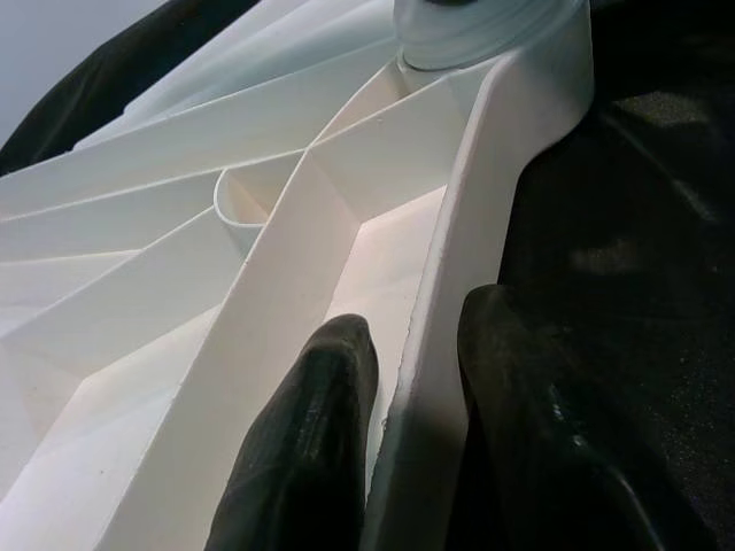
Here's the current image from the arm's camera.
At what distance from the camera does the point at (x=370, y=308) appear?
(A) 0.045 m (B) 0.139 m (C) 0.079 m (D) 0.026 m
(B)
At what distance from the camera does the point at (x=353, y=332) appear?
(A) 0.197 m (B) 0.130 m (C) 0.086 m (D) 0.298 m
(C)
At what distance from the camera does the point at (x=455, y=361) appear?
(A) 0.091 m (B) 0.042 m (C) 0.019 m (D) 0.009 m
(A)
At what distance from the camera does the point at (x=704, y=217) appear?
(A) 0.160 m (B) 0.110 m
(B)
At what distance from the camera does the point at (x=191, y=435) appear?
(A) 0.212 m (B) 0.103 m
(B)
At what distance from the camera does the point at (x=662, y=405) appear?
(A) 0.043 m (B) 0.089 m (C) 0.021 m
(B)
